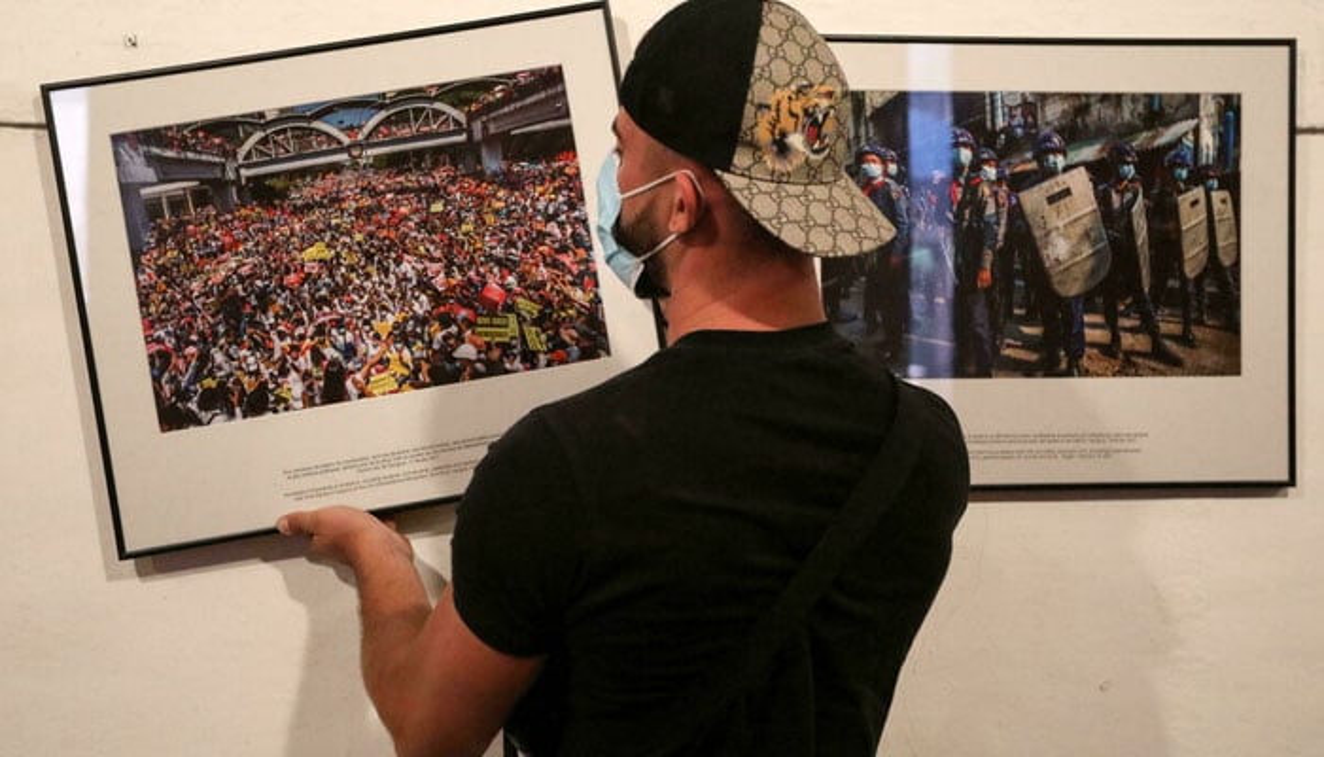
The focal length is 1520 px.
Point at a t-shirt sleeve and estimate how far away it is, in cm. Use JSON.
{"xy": [517, 542], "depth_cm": 129.8}
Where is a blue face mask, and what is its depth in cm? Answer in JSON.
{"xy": [611, 220], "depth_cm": 152.5}
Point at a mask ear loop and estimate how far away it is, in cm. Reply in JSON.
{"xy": [655, 184], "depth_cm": 139.2}
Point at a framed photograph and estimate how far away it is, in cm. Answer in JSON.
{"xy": [1082, 252], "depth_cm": 193.0}
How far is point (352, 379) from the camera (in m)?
1.828
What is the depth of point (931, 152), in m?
1.901
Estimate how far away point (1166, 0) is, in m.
1.951
